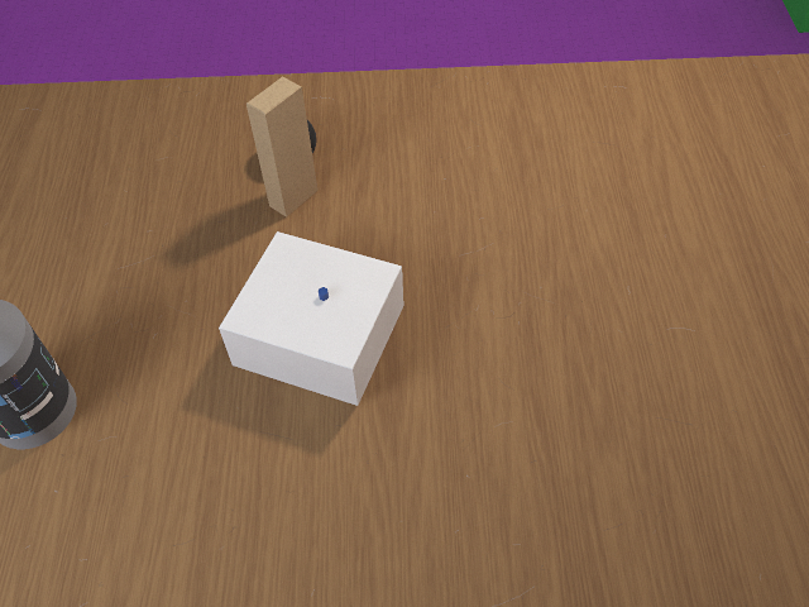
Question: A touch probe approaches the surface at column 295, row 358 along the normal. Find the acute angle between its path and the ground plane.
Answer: 1°

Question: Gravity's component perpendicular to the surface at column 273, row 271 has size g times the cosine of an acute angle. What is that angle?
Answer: 0°

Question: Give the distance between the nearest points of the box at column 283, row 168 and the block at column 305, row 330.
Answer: 5.4 cm

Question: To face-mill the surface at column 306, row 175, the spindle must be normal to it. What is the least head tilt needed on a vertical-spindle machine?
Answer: 90°

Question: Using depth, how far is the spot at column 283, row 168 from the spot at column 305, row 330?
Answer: 14.6 cm

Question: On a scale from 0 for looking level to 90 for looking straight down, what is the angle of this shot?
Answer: 54°

